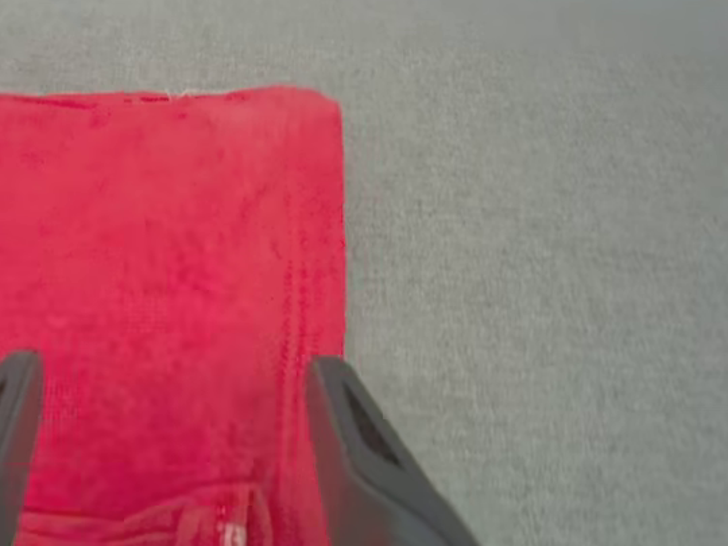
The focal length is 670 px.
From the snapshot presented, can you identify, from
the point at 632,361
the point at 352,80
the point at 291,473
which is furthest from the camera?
the point at 352,80

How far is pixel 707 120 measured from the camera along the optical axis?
33.6 cm

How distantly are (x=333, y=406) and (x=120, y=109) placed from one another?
0.192 meters

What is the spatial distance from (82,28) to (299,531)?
255 millimetres

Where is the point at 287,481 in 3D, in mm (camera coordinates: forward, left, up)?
(176, 20, -54)

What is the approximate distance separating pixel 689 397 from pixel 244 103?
0.175 meters

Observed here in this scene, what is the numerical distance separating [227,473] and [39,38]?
0.233 meters

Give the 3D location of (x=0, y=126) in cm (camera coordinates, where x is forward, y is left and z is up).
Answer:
(23.1, 13.8, 5.7)

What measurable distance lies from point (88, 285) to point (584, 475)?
0.156 meters

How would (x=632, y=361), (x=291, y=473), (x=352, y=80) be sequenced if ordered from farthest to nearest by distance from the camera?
(x=352, y=80) > (x=632, y=361) > (x=291, y=473)

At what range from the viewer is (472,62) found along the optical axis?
1.087 ft

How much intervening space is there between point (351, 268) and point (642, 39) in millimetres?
230

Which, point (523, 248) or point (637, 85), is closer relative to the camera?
point (523, 248)

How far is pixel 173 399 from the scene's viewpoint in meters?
0.185

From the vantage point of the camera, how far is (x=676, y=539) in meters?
0.208

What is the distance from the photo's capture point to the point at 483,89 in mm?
319

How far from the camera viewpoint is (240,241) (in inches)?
8.70

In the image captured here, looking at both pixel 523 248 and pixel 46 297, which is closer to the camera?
pixel 46 297

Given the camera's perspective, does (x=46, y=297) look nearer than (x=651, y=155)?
Yes

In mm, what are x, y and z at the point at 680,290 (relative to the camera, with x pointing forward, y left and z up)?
(264, -103, -6)

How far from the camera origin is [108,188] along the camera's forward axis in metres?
0.227

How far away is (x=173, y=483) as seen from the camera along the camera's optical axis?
0.170m

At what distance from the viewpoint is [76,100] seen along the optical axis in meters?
0.246
